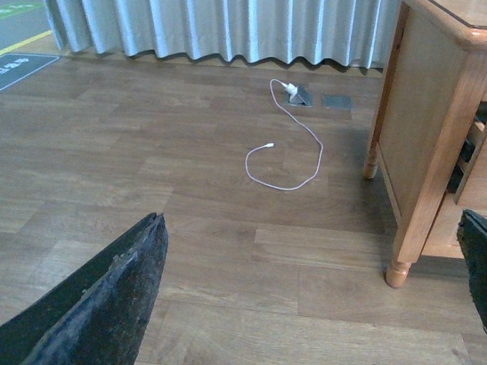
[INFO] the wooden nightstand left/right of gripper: right
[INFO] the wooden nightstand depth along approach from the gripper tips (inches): 13.4
